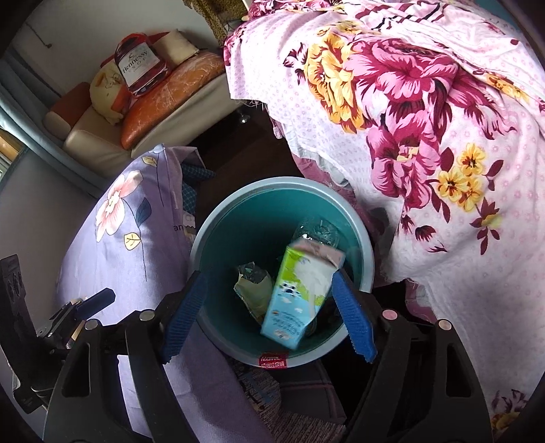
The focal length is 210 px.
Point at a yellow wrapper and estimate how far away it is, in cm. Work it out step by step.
Pixel: (253, 289)
Edges: (242, 300), (272, 279)
Apparent size = √((272 − 242)² + (300 − 279)²) = 37 px
True size ≈ 5.2 cm
Distance = focal length × true size / apparent size = 210 × 5.2 / 37 = 29.5 cm
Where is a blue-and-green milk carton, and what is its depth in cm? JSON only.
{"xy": [299, 293], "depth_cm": 22.5}
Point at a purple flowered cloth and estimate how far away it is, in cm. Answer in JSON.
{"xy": [129, 232], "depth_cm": 27.3}
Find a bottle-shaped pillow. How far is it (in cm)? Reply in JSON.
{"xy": [136, 64], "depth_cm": 74.4}
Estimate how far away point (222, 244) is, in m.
0.31
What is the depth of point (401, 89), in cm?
12.3
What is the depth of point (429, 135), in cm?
11.5
